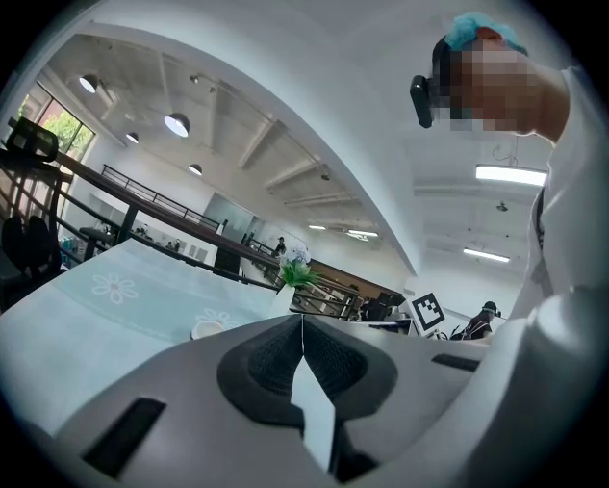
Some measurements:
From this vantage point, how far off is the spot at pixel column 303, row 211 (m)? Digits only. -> 6.40
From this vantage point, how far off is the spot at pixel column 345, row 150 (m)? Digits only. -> 1.39
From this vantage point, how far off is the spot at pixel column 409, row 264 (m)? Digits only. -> 3.39
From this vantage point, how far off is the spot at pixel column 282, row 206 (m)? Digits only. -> 6.58
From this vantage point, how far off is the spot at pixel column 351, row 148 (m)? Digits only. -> 1.44
